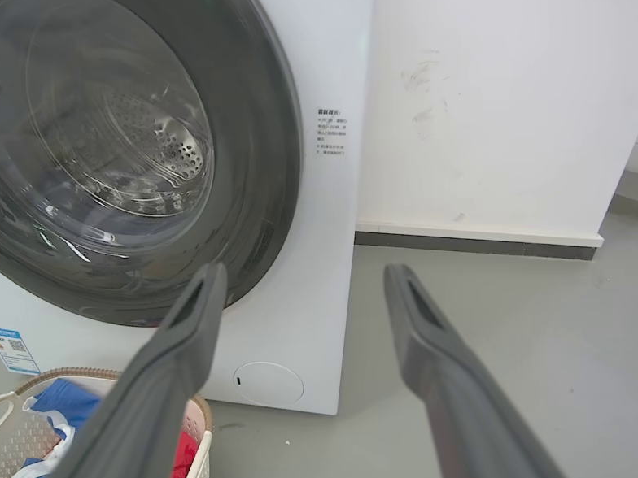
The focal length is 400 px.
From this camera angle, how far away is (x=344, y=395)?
2.382 ft

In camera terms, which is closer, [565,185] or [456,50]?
[456,50]

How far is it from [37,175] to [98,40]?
0.218m

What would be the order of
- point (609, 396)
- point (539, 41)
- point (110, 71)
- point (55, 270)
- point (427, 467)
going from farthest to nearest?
1. point (539, 41)
2. point (609, 396)
3. point (427, 467)
4. point (55, 270)
5. point (110, 71)

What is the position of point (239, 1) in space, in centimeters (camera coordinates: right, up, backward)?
(-6.4, 19.0, -32.0)

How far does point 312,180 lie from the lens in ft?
1.437

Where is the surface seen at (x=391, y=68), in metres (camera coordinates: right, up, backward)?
(0.160, 0.384, -0.923)

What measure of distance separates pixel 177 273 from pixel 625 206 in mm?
1471

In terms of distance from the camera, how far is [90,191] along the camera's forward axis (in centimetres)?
53.4

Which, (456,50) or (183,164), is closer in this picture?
(183,164)

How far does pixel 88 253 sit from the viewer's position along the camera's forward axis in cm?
51.0

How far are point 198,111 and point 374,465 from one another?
0.569 meters

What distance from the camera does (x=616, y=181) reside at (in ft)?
3.354

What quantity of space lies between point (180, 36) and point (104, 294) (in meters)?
0.340

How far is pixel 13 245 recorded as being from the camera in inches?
19.42

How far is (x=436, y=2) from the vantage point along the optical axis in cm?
85.3

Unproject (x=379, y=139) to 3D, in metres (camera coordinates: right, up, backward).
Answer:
(0.146, 0.246, -1.008)

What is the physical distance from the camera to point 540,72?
0.909 m

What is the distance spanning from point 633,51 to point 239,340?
1.006 m

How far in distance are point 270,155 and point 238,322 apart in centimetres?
27.3

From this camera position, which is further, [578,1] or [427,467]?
[578,1]

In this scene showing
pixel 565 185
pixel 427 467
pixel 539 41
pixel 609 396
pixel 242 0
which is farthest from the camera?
pixel 565 185

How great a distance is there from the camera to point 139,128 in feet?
1.543
